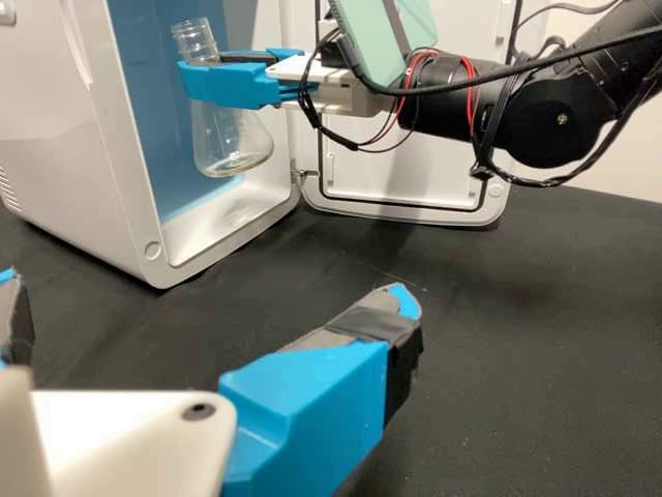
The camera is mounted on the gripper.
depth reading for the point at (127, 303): 0.504 metres
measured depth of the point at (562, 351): 0.438 metres
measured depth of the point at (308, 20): 0.539 metres
